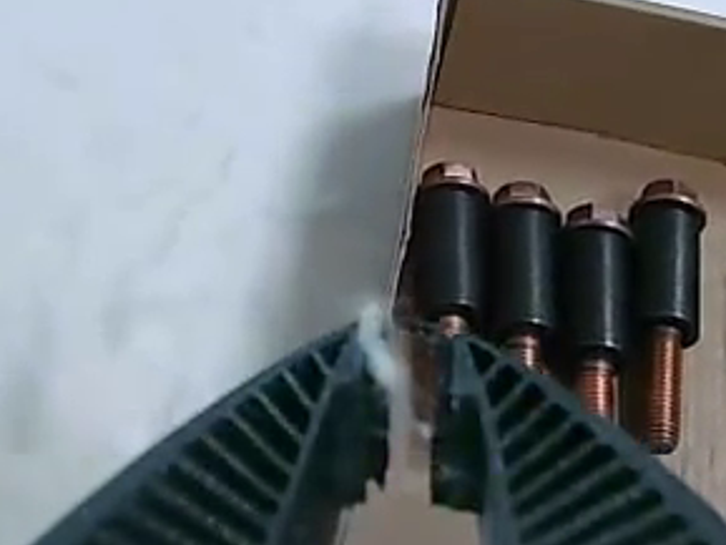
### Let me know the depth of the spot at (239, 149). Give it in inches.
Approximately 12.4 inches.

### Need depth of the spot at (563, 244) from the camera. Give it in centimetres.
Approximately 28.6 centimetres.

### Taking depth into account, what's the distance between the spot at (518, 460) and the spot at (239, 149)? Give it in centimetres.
I get 21.3 centimetres.

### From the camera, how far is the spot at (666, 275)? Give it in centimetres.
The spot at (666, 275) sits about 27.8 centimetres away.

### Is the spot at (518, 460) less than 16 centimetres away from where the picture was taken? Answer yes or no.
yes

